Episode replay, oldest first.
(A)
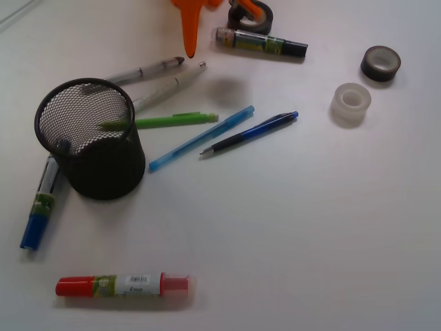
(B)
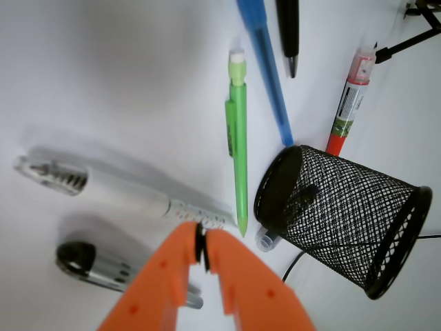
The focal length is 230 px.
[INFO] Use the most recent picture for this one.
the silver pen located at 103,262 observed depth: 0.086 m.
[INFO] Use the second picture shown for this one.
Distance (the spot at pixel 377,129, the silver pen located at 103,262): 0.551 m.
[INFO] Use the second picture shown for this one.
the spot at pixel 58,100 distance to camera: 0.064 m.
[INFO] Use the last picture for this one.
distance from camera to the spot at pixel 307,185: 0.181 m.
